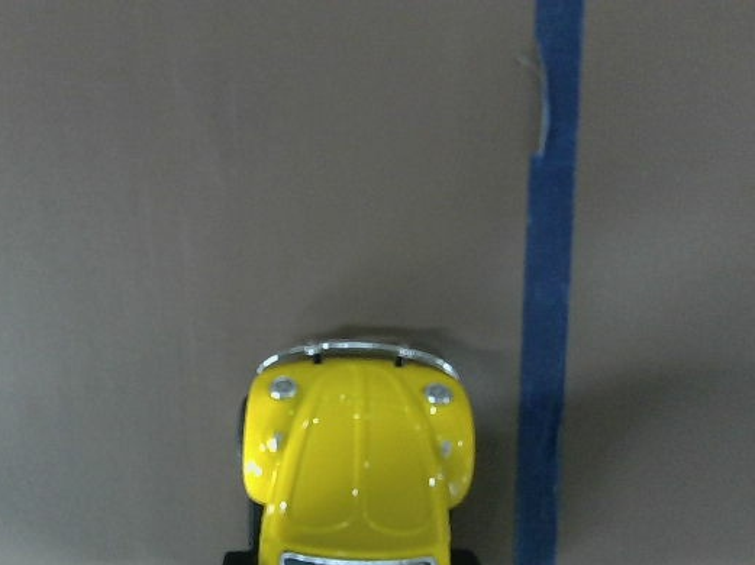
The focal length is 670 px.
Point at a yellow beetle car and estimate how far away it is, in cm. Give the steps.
Location: (360, 430)
Edge pixels: (261, 517), (448, 517)
Span in pixels = 448 − 261 = 187 px
Real span ≈ 3.6 cm
Depth = focal length × real span ÷ span in pixels = 670 × 3.6 ÷ 187 = 12.9 cm
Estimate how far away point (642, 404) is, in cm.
15.4
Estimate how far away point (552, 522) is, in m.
0.160
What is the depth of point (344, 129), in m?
0.144
